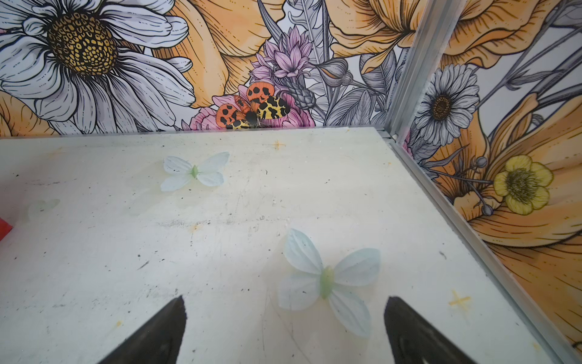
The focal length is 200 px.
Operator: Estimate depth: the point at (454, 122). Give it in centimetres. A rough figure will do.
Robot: 33 centimetres, roughly.
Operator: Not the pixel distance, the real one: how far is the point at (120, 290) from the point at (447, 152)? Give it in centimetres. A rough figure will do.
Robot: Approximately 48 centimetres.
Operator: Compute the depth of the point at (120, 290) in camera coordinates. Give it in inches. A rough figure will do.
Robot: I'd estimate 8 inches.
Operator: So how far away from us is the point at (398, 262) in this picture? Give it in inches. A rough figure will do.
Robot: I'd say 9 inches.
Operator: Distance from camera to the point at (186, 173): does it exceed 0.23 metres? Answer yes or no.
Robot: yes
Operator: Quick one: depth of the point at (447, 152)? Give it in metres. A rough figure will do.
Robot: Approximately 0.34 metres.
